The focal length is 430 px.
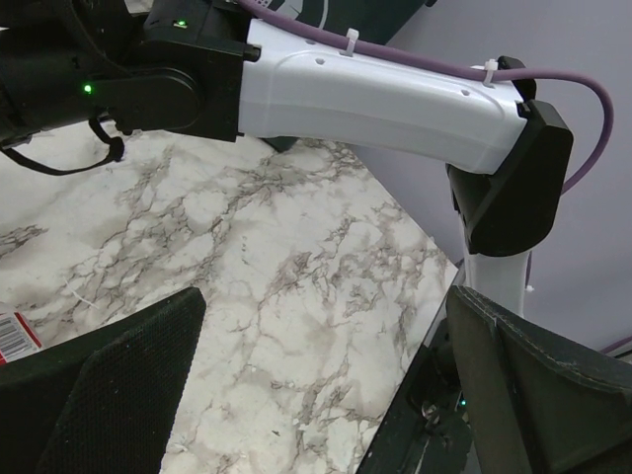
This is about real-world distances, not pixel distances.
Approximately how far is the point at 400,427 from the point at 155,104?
44.5 centimetres

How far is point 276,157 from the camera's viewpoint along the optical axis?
2.221ft

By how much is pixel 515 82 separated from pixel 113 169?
0.413 m

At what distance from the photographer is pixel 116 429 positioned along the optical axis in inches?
3.67

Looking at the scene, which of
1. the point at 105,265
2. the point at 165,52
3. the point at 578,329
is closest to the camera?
the point at 165,52

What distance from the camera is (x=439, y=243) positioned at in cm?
86.0

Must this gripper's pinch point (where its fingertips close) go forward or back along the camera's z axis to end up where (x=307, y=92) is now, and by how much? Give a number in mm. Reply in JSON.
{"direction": "forward", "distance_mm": 102}

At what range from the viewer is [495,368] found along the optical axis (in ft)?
0.338

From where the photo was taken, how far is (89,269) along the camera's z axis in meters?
0.405

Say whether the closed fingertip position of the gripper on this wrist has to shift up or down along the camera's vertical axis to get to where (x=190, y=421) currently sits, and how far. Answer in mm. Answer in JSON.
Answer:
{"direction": "down", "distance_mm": 141}

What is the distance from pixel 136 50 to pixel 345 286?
1.383 ft

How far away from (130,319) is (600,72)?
756 millimetres

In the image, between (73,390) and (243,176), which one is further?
(243,176)

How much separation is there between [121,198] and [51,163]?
2.81 inches

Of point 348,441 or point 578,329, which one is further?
point 578,329

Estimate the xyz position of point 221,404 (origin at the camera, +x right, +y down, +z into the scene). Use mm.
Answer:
(-87, 156, 403)

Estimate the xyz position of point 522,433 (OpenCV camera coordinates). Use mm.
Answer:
(44, 42, 88)

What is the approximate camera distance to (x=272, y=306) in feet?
1.648

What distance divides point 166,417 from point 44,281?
12.55 inches

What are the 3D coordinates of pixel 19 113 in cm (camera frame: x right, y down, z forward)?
(-16.6, -6.9, 25.1)

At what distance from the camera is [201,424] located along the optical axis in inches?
15.03

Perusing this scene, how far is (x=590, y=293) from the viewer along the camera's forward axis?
76.3 cm

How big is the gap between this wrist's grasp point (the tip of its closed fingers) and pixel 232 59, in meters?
0.152

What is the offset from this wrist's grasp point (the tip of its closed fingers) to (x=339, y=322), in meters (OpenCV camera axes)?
(0.028, 0.090, 0.402)

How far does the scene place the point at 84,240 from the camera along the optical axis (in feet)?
1.375

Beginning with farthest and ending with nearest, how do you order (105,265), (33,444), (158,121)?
(105,265), (158,121), (33,444)

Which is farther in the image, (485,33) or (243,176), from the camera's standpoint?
(485,33)
